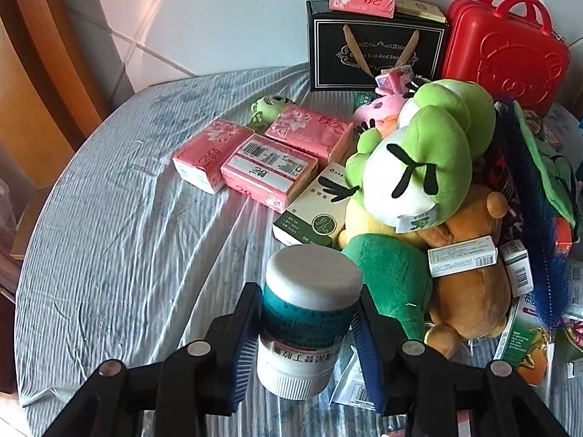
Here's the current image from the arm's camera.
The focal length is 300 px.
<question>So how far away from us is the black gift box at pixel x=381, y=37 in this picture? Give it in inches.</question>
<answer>Depth: 19 inches.</answer>
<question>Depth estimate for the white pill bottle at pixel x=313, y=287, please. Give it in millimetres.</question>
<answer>About 91 millimetres.</answer>
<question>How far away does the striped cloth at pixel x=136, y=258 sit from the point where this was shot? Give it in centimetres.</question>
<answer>Close to 39 centimetres.</answer>
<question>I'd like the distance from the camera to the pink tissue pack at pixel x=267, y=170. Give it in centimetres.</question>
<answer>40 centimetres.</answer>
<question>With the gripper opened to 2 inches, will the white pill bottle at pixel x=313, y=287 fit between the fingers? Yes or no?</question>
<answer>yes</answer>
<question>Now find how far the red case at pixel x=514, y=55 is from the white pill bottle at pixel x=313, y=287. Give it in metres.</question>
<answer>About 0.62 metres apart.</answer>
